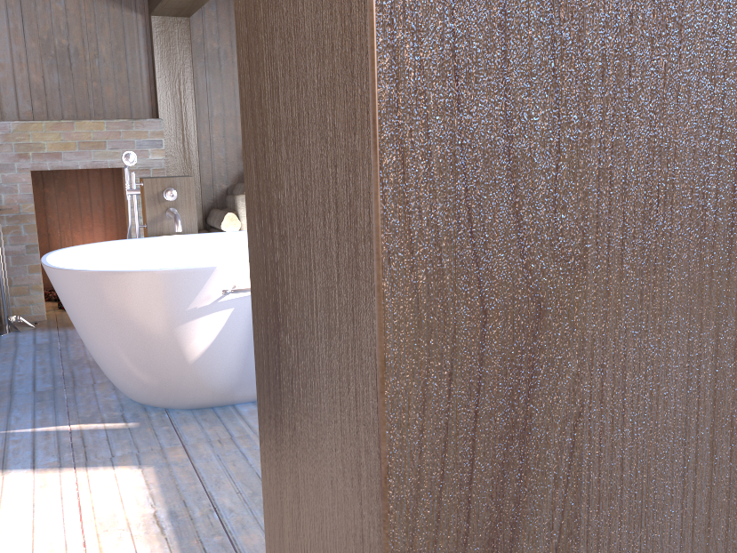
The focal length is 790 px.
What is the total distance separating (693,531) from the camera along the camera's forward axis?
447 mm

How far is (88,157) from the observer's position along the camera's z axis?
17.1ft

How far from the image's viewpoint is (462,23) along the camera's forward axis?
348mm

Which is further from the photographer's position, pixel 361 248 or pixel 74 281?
pixel 74 281

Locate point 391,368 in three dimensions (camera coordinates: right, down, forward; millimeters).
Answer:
(11, 42, 359)

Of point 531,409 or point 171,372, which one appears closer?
point 531,409

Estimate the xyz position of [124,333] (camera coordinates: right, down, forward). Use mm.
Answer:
(-974, 229, 3137)

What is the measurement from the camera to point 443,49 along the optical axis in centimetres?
35

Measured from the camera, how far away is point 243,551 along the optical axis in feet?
7.16

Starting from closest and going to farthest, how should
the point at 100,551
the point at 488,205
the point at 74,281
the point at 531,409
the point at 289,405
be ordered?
the point at 488,205 → the point at 531,409 → the point at 289,405 → the point at 100,551 → the point at 74,281

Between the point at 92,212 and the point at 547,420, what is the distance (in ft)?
21.8

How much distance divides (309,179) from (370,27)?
11 centimetres

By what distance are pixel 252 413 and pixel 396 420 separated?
303 centimetres

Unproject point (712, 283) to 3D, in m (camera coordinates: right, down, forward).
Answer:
(0.18, 0.00, 0.42)

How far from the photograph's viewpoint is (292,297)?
19.0 inches

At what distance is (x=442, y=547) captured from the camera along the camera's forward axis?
384 mm

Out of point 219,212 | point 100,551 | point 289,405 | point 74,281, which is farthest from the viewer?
point 219,212

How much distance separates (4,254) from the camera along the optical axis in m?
4.93

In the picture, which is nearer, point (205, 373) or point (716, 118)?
point (716, 118)

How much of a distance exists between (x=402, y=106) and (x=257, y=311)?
0.89 ft

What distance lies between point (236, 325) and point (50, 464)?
86 cm

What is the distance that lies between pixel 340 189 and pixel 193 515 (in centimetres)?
223

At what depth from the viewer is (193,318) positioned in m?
3.13
